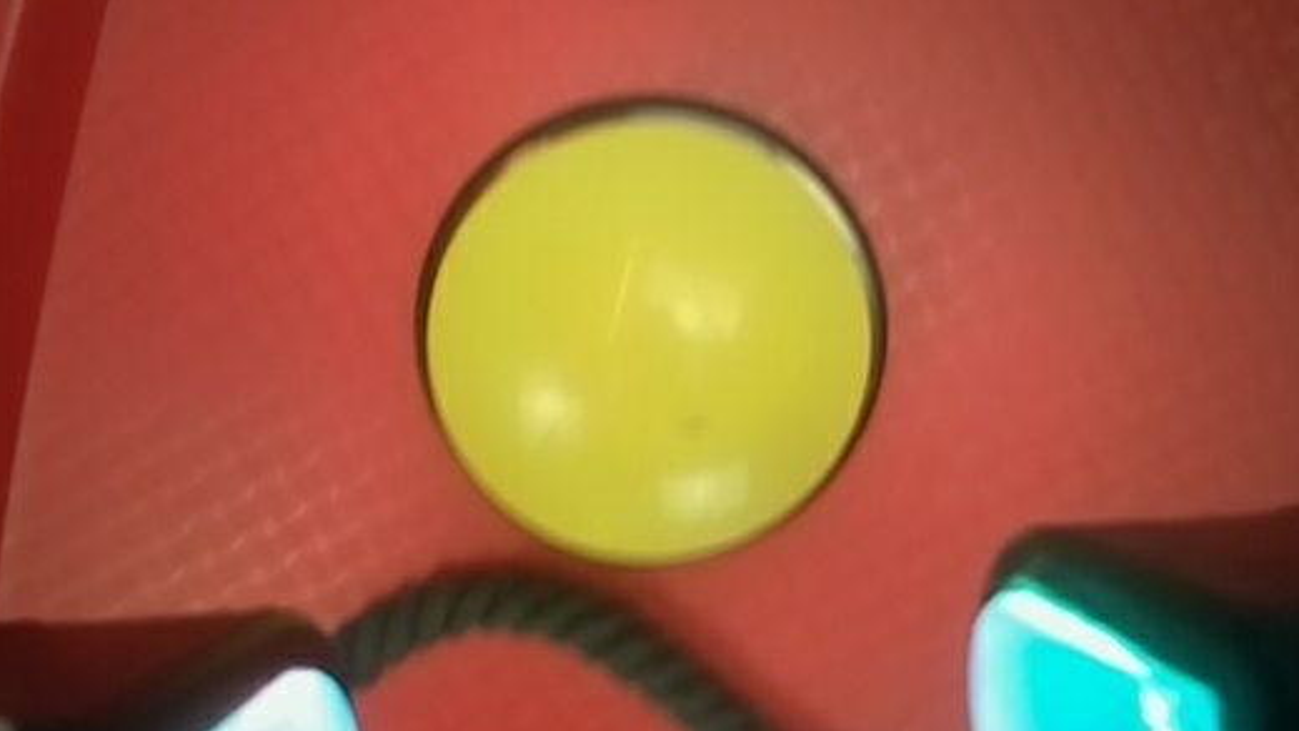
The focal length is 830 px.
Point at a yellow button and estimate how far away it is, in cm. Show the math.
Position in the image: (649, 331)
Opposite edges: (421, 332), (882, 332)
Apparent span = 882 − 421 = 461 px
Real span ≈ 7.2 cm
Depth = focal length × real span / apparent span = 830 × 7.2 / 461 = 13.0 cm
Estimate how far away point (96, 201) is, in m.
0.156
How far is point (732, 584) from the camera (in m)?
0.166
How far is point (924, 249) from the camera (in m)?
0.158
